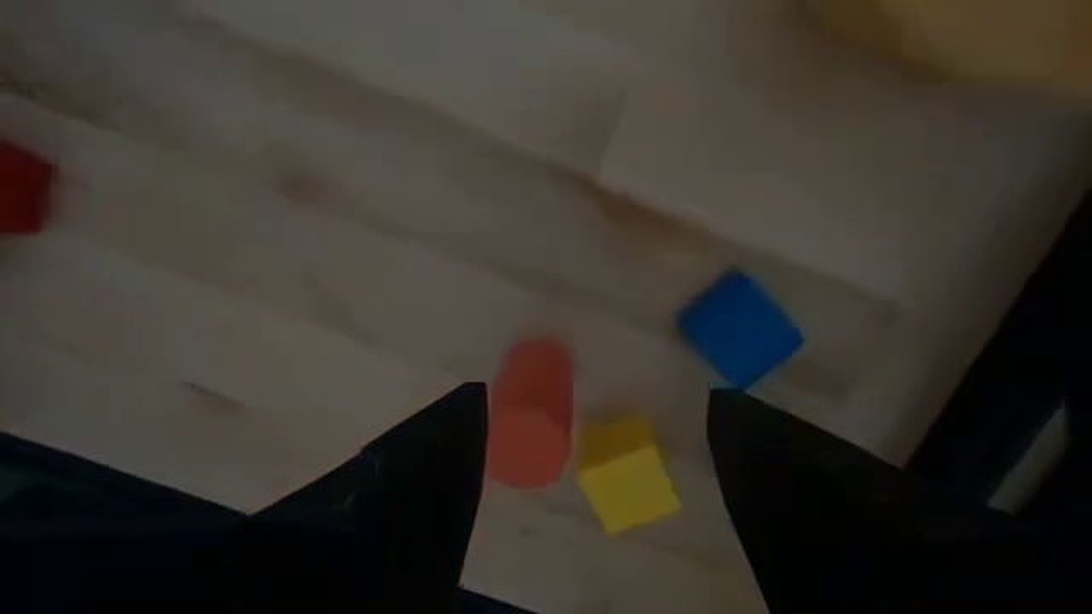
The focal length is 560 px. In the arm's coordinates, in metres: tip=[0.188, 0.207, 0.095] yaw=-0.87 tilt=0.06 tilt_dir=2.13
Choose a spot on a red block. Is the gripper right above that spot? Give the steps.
Red block: at (21, 188)
Going straight down, the gripper lands at: (597, 261)
Offset right in the picture: about -0.217 m
Offset up in the picture: about 0.027 m
Picture right, in the arm's axes = (cos(yaw), sin(yaw)) = (cos(-0.87), sin(-0.87)) = (0.645, -0.764)
Picture up, in the arm's axes = (-sin(yaw), cos(yaw)) = (0.764, 0.645)
Move = offset right * picture right + offset up * picture up = -0.217 * (0.645, -0.764) + 0.027 * (0.764, 0.645) = (-0.119, 0.183) m
New position = tip + move = (0.188, 0.207) + (-0.119, 0.183) = (0.069, 0.390) m
Distance to move = sqrt((-0.119)^2 + 0.183^2) = 0.218 m
Lined up (within 0.02 m)? 0.218 >= 0.02, so no
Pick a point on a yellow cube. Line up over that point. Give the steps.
Yellow cube: at (623, 481)
Going straight down, the gripper lands at: (597, 261)
Offset right in the picture: about 0.012 m
Offset up in the picture: about -0.078 m
Picture right, in the arm's axes = (cos(yaw), sin(yaw)) = (cos(-0.87), sin(-0.87)) = (0.645, -0.764)
Picture up, in the arm's axes = (-sin(yaw), cos(yaw)) = (0.764, 0.645)
Move = offset right * picture right + offset up * picture up = 0.012 * (0.645, -0.764) + (-0.078) * (0.764, 0.645) = (-0.052, -0.059) m
New position = tip + move = (0.188, 0.207) + (-0.052, -0.059) = (0.136, 0.148) m
Distance to move = sqrt((-0.052)^2 + (-0.059)^2) = 0.079 m
Already lined up (within 0.02 m)? 0.079 >= 0.02, so no
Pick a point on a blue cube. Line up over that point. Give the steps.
Blue cube: at (739, 328)
Going straight down, the gripper lands at: (597, 261)
Offset right in the picture: about 0.051 m
Offset up in the picture: about -0.018 m
Picture right, in the arm's axes = (cos(yaw), sin(yaw)) = (cos(-0.87), sin(-0.87)) = (0.645, -0.764)
Picture up, in the arm's axes = (-sin(yaw), cos(yaw)) = (0.764, 0.645)
Move = offset right * picture right + offset up * picture up = 0.051 * (0.645, -0.764) + (-0.018) * (0.764, 0.645) = (0.019, -0.051) m
New position = tip + move = (0.188, 0.207) + (0.019, -0.051) = (0.207, 0.156) m
Distance to move = sqrt(0.019^2 + (-0.051)^2) = 0.054 m
Already lined up (within 0.02 m)? 0.054 >= 0.02, so no
